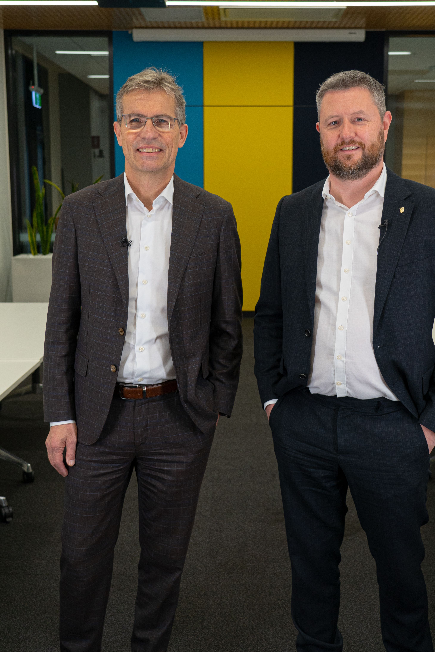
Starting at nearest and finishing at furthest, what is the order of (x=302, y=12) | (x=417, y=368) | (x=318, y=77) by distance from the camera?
1. (x=417, y=368)
2. (x=302, y=12)
3. (x=318, y=77)

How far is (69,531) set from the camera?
6.07 ft

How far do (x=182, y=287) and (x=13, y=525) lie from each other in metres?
1.93

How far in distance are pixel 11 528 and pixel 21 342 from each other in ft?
3.28

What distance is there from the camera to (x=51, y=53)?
24.8 feet

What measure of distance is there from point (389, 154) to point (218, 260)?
636 cm

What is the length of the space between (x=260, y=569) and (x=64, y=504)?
0.86m

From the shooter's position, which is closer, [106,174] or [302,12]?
[302,12]

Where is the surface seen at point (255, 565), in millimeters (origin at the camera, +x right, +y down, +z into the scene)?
(158, 985, 2759)

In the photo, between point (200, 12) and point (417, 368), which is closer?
point (417, 368)

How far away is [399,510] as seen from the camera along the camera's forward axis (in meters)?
1.72

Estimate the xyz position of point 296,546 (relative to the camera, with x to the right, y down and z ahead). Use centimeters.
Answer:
(22, 62, 189)

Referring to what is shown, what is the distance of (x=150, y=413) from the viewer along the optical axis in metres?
1.82

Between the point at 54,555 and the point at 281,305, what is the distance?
64.9 inches

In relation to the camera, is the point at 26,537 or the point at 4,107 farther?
the point at 4,107

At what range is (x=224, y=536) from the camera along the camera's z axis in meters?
3.01

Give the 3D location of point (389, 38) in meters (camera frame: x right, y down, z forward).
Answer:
(1.93, -3.23, 7.23)

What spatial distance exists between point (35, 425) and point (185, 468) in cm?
288

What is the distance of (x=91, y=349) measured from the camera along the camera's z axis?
1795 mm

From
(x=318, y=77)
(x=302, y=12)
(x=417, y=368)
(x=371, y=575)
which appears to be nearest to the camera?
(x=417, y=368)

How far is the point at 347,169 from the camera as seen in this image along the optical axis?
1.66m

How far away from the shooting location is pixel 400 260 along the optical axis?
1.65 m

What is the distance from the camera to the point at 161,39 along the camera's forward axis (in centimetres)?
724
